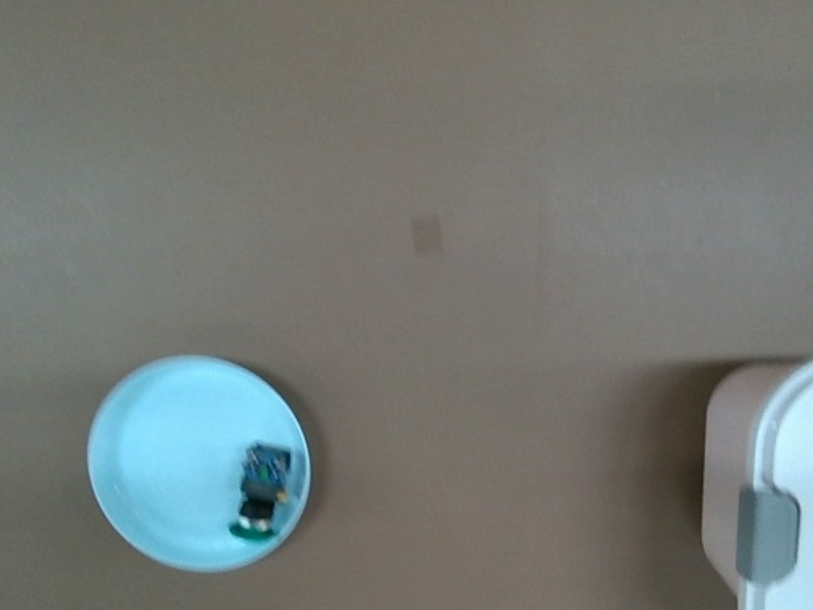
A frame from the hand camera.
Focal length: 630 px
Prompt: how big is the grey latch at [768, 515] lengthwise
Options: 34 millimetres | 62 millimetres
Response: 62 millimetres

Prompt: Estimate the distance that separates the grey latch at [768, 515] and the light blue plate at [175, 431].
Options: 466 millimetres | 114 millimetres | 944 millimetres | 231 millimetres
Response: 466 millimetres

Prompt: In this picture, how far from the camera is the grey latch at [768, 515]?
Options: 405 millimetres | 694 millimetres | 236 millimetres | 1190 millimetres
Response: 405 millimetres

